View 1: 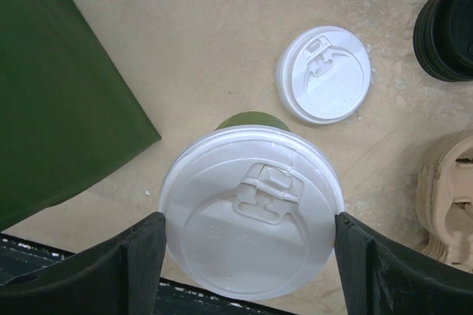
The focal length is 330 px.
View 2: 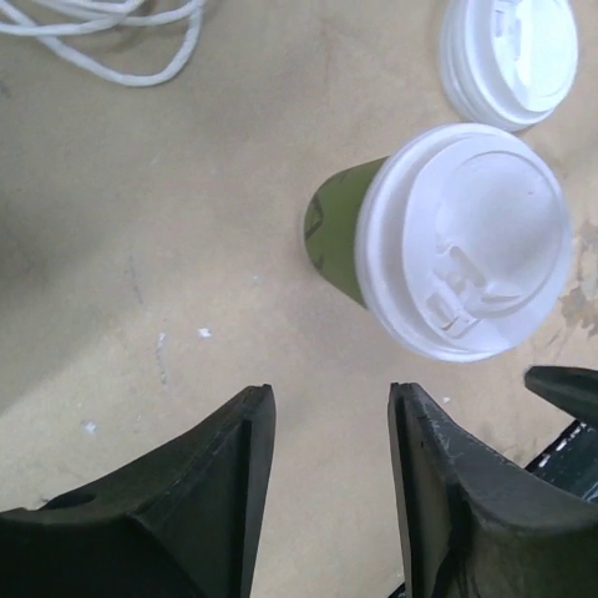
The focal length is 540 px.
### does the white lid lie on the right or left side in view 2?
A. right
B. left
A

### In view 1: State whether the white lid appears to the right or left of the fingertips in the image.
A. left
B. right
B

